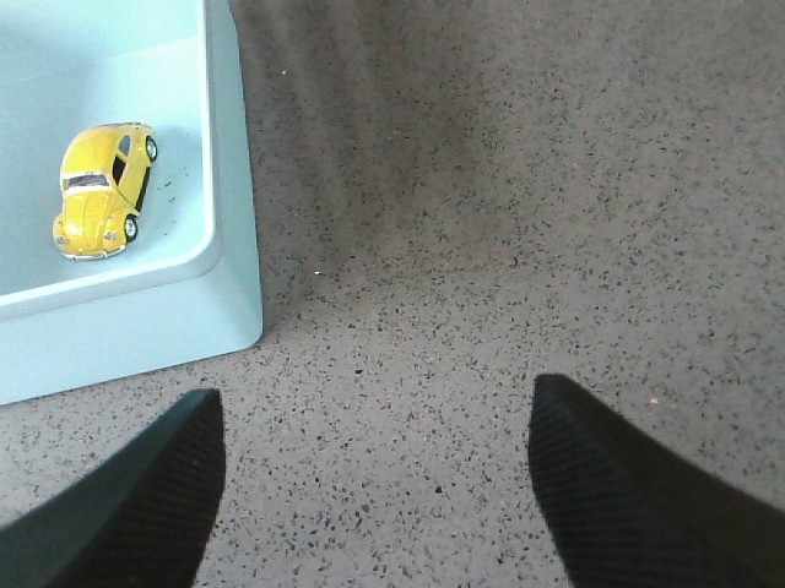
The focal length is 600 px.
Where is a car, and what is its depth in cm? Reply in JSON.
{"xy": [107, 159], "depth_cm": 38.2}
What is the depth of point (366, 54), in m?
0.460
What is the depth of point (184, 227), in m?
0.390
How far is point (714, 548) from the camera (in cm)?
6.5
